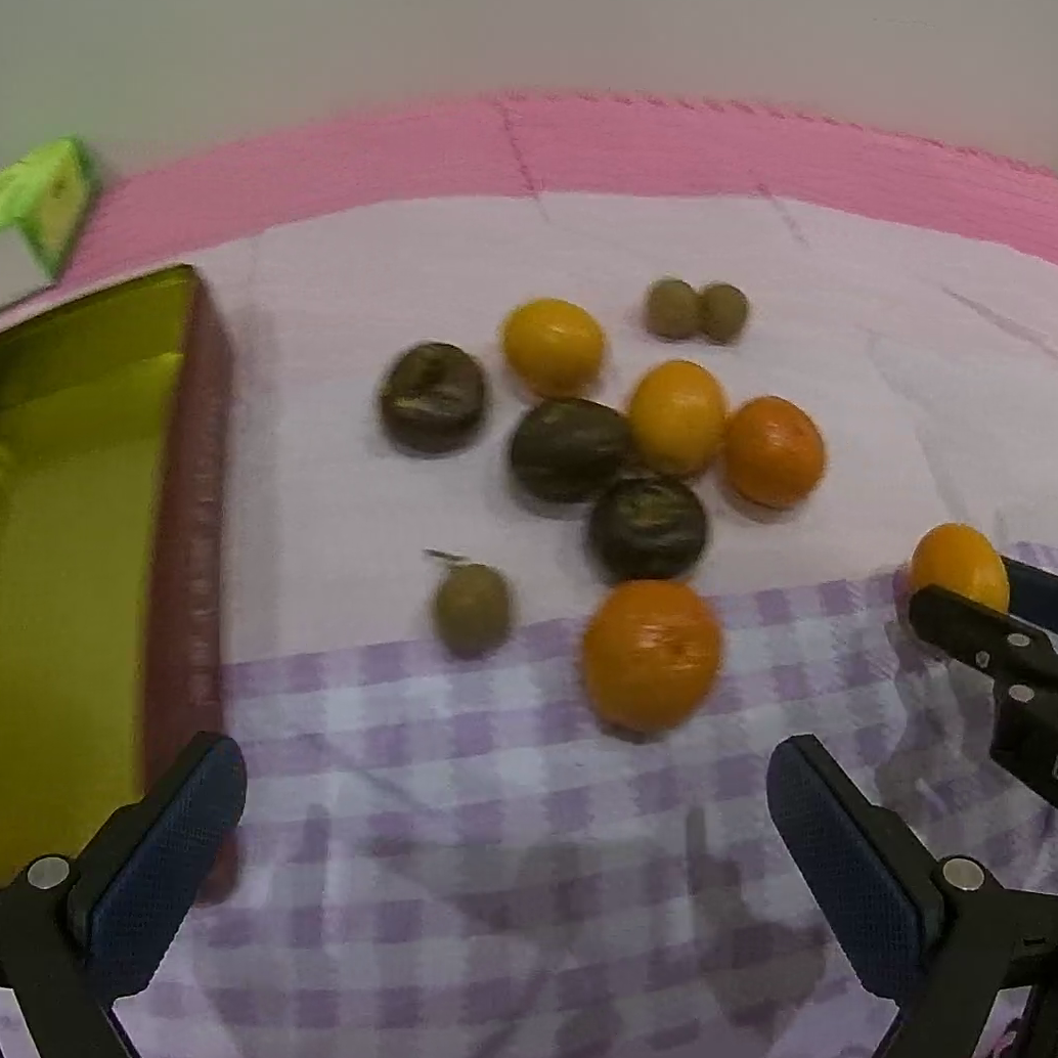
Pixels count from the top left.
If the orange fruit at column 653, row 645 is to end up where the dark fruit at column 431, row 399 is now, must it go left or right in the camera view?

Left

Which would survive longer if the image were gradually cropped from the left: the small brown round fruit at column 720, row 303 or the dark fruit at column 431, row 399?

The small brown round fruit

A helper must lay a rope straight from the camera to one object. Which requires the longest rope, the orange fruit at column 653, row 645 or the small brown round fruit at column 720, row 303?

The small brown round fruit

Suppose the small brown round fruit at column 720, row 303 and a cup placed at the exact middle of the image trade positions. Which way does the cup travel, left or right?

Right

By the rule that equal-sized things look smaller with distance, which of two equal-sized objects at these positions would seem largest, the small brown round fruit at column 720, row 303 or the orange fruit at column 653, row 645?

The orange fruit

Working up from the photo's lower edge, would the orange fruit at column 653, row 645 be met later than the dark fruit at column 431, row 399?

No

